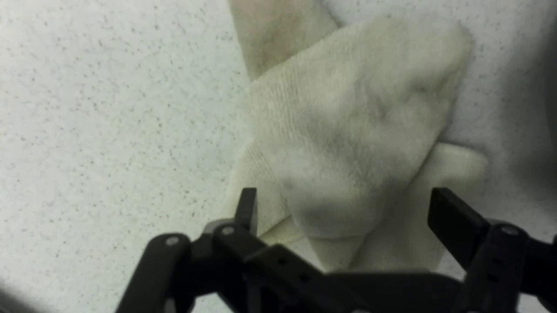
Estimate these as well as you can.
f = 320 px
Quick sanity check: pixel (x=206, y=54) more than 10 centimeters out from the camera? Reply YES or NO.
YES

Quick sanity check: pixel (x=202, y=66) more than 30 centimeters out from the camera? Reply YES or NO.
NO

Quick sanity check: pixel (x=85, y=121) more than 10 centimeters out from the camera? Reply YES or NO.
YES

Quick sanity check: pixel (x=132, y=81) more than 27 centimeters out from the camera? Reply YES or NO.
NO

